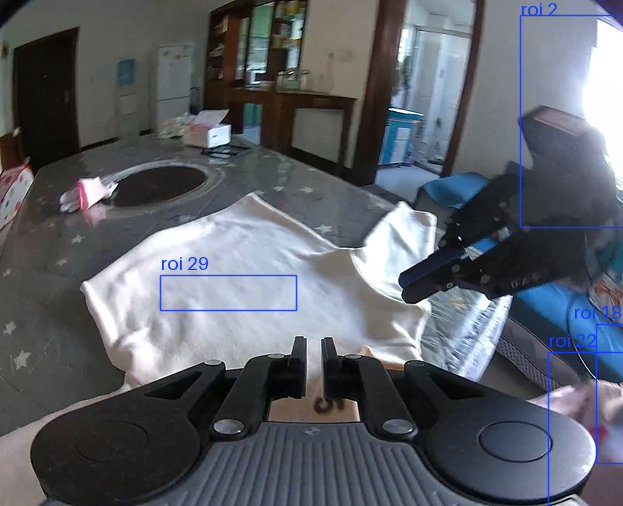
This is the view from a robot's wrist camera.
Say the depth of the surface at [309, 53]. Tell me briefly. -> Measured from the camera, the surface at [309, 53] is 6.9 feet away.
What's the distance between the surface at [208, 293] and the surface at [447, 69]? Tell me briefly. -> Measured point to point, the surface at [208, 293] and the surface at [447, 69] are 14.4 feet apart.
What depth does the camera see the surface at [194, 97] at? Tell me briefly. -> The surface at [194, 97] is at a depth of 11.4 feet.
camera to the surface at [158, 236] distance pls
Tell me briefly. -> The estimated depth of the surface at [158, 236] from the camera is 1.1 feet.
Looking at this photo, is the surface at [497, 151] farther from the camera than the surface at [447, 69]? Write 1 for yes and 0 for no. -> 0
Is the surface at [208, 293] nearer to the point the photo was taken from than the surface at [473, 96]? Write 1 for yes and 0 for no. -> 1
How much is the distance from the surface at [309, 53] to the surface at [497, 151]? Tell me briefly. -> The Euclidean distance from the surface at [309, 53] to the surface at [497, 151] measures 6.2 feet.
